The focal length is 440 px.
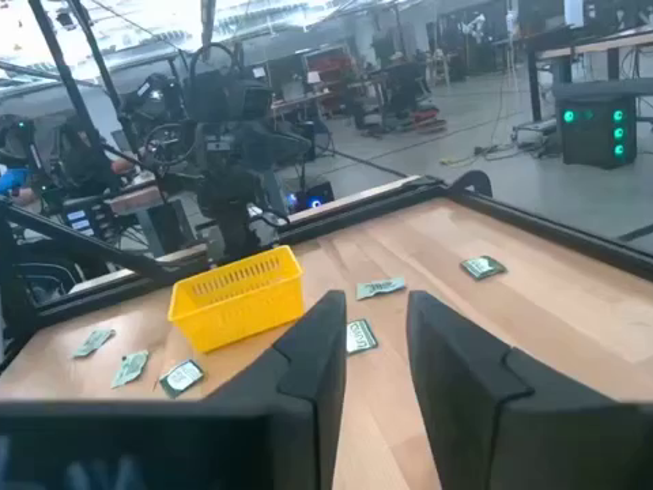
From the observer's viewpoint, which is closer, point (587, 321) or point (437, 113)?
point (587, 321)

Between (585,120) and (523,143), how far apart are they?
2.428ft

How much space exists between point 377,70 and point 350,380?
13.954 feet

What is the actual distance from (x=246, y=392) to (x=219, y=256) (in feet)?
2.248

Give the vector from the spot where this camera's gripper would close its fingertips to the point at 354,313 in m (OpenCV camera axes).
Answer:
(0.019, 0.060, 0.389)

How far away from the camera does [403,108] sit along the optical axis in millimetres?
4313

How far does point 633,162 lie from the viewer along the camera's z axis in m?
2.871

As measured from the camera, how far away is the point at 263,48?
4.018m

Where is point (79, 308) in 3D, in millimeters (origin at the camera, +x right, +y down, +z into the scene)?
(-404, 104, 725)

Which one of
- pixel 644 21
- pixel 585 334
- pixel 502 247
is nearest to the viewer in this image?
pixel 585 334

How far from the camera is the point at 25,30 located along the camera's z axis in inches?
130.55

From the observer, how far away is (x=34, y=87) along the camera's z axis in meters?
3.478

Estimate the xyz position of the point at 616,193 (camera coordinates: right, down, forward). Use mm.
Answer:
(1694, -297, 2490)

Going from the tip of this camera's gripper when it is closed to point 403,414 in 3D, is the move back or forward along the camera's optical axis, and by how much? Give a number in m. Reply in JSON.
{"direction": "forward", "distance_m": 0.225}

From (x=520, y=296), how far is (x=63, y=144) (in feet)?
7.274

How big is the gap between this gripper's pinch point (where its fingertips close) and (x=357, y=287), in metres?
0.446

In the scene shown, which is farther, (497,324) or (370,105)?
(370,105)

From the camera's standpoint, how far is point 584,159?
3.056 m

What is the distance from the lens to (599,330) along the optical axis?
1.187 feet

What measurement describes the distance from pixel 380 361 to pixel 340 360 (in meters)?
0.335

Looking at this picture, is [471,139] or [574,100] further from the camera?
[471,139]

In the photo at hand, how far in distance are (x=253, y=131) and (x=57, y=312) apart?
0.457m

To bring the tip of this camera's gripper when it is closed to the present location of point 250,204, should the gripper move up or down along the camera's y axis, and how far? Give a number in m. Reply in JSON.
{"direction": "up", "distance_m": 0.086}

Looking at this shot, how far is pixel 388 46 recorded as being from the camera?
4.143 metres

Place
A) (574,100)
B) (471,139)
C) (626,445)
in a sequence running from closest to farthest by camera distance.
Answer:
(626,445) → (574,100) → (471,139)

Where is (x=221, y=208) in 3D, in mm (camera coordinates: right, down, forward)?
(-168, -58, 707)

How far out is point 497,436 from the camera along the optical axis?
6.1cm
